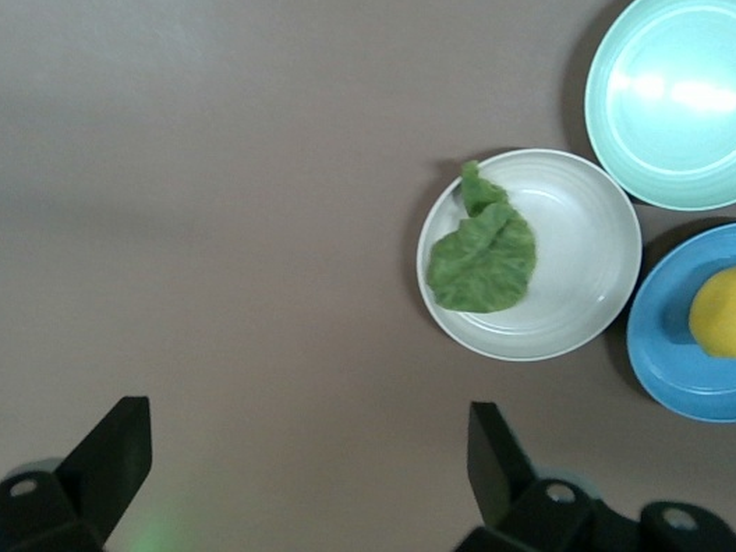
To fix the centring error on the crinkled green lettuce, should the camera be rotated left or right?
right

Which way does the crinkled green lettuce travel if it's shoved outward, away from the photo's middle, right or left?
right

